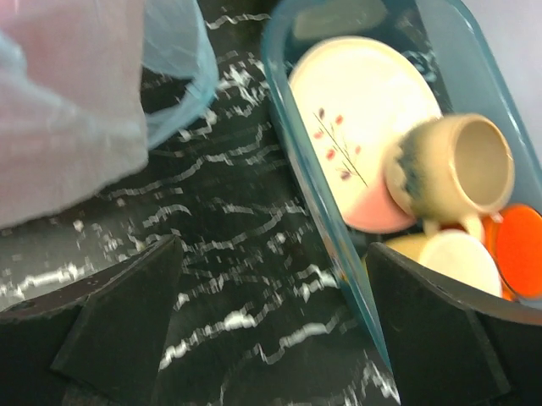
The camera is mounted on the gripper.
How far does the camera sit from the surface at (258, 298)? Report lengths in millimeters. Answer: 304 millimeters.
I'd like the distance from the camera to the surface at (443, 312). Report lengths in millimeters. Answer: 81 millimeters.
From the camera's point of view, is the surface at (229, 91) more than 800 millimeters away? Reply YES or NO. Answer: NO.
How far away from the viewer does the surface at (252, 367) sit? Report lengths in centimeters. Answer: 29 centimeters.
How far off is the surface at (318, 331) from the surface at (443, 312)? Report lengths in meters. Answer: 0.26 meters.
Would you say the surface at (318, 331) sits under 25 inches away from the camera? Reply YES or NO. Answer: YES.
